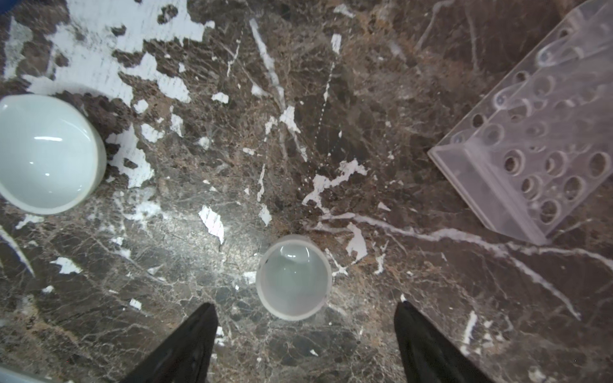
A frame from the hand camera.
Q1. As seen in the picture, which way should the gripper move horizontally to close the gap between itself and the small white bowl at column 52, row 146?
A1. Left.

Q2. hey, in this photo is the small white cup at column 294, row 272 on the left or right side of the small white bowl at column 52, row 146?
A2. Right.

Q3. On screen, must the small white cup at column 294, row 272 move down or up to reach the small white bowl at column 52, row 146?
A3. Up.

